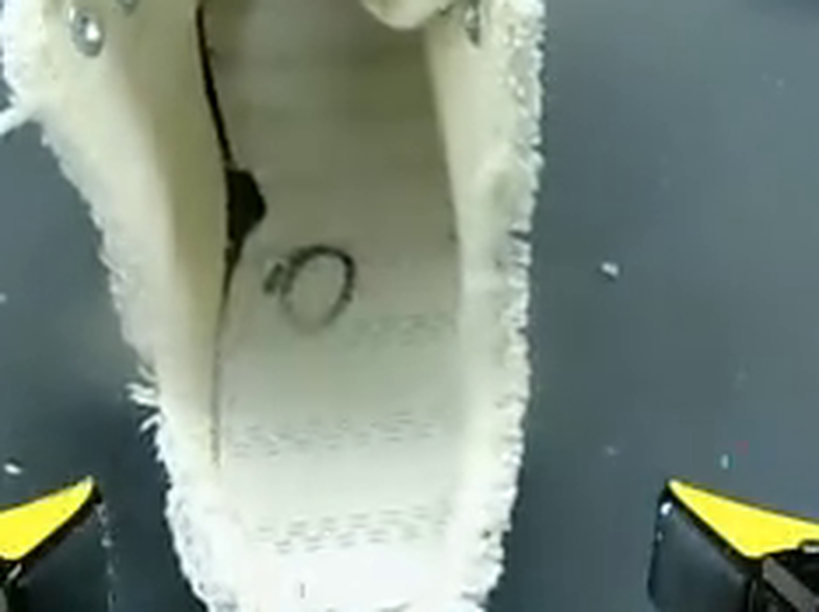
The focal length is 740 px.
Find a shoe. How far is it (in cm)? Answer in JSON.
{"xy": [320, 187], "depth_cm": 20.5}
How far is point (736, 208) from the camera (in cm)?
23.0
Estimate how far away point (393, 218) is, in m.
0.20
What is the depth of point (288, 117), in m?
0.22
